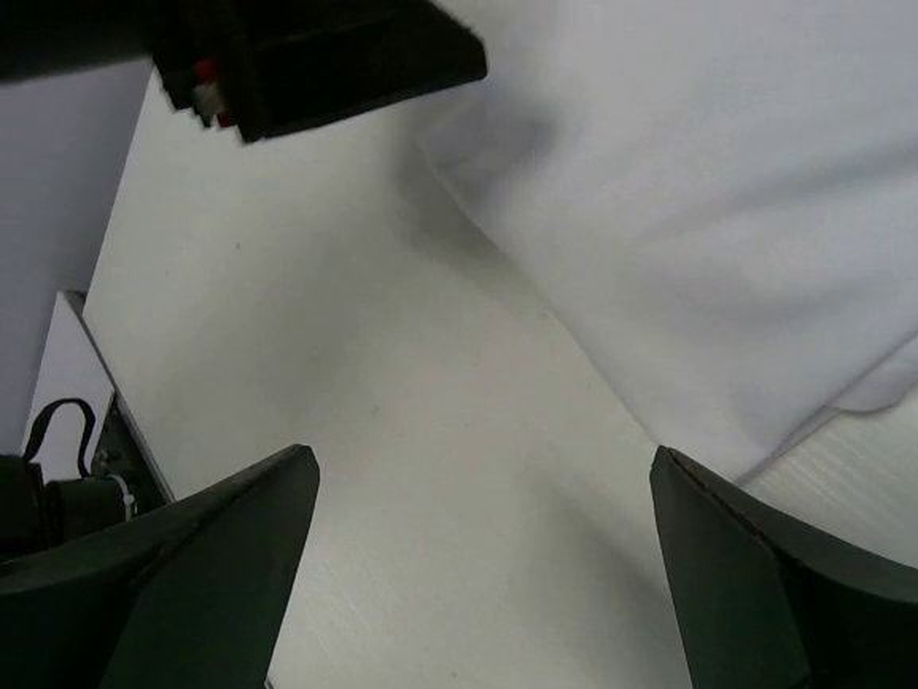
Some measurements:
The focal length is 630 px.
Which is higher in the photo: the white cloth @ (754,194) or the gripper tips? the white cloth @ (754,194)
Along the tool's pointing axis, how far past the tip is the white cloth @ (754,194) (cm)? 11.5 centimeters
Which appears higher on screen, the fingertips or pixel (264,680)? the fingertips
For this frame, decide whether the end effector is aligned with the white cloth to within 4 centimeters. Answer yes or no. no
